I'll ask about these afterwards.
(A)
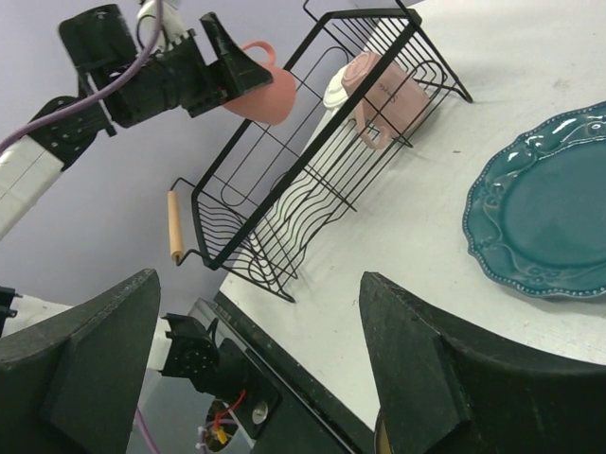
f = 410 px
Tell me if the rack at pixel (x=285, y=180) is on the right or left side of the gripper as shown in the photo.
right
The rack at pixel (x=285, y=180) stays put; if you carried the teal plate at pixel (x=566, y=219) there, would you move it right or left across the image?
left
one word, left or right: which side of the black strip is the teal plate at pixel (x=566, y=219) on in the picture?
right
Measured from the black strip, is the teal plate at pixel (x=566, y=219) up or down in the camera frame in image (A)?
up
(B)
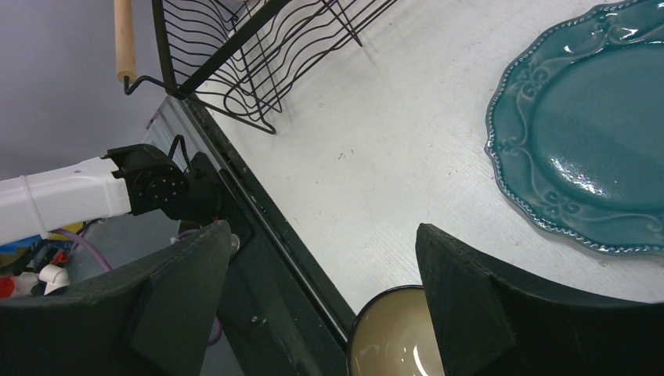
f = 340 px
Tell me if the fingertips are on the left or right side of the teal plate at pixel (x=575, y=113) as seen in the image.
left
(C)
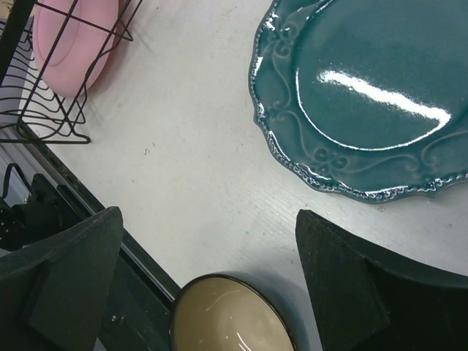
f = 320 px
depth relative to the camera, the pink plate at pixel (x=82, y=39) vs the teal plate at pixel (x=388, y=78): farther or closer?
farther
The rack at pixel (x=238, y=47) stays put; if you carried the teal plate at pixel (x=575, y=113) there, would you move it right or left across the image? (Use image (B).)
left
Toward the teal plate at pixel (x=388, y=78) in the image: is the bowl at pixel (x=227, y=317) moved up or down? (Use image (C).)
up
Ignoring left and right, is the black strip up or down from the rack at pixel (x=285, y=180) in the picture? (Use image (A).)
down
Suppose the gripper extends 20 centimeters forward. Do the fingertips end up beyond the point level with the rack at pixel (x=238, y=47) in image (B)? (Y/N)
N
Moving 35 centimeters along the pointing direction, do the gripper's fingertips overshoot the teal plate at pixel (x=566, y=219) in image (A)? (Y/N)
Y
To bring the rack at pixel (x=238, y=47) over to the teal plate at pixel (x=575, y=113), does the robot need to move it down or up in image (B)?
down
